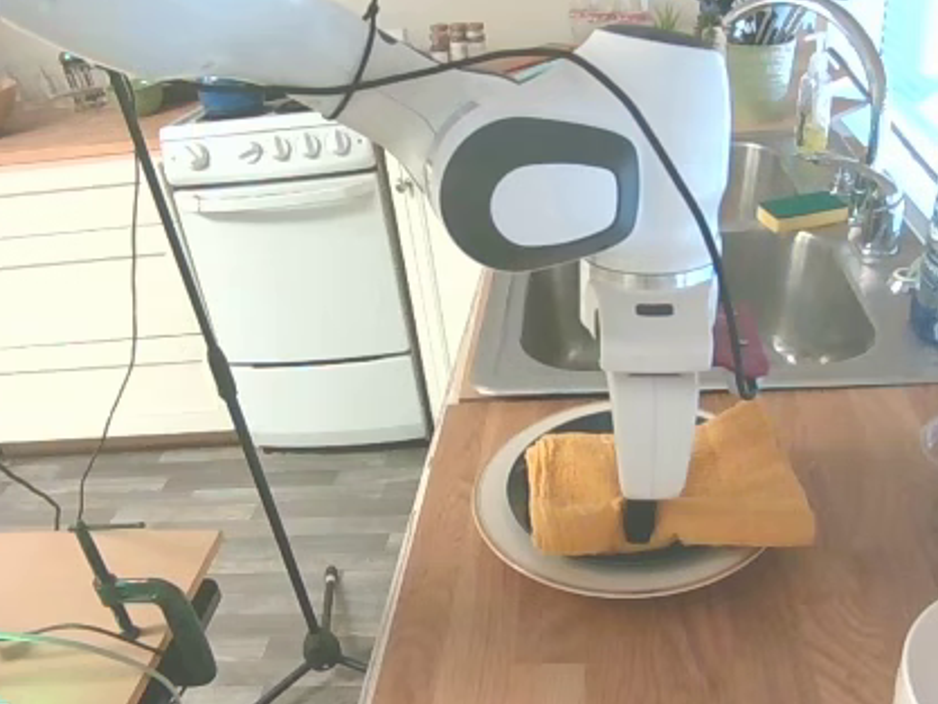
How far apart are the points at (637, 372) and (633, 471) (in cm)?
5.9
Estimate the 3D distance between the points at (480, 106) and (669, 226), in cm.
12.5
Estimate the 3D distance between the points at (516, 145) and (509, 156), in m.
0.007
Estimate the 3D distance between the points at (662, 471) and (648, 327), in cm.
8.3
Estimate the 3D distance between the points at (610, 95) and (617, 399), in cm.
16.5
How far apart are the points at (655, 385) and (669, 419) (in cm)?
2.1
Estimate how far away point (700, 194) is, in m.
0.496
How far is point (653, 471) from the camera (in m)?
0.510
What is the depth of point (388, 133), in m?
0.559
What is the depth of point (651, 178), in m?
0.487
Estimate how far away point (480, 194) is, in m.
0.462
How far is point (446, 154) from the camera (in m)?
0.477
